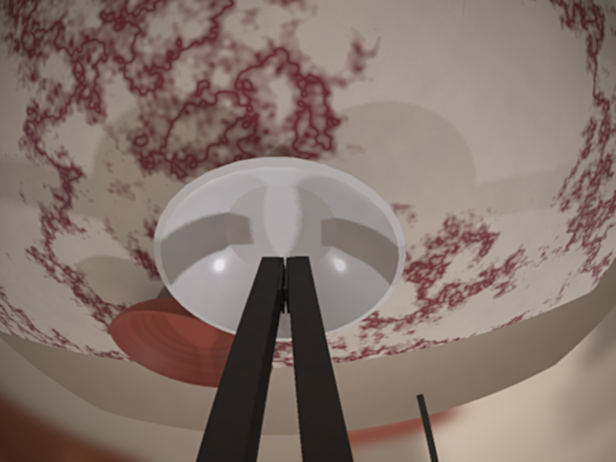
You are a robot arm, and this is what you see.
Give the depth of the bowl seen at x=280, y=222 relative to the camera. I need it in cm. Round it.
Approx. 13 cm.

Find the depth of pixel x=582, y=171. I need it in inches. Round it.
Approx. 5 in.

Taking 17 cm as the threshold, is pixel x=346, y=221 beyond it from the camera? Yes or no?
No.

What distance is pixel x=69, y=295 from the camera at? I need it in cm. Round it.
Approx. 17 cm.

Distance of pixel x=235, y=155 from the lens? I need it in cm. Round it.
Approx. 11 cm.

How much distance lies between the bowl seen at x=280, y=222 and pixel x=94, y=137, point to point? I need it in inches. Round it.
Approx. 4 in.

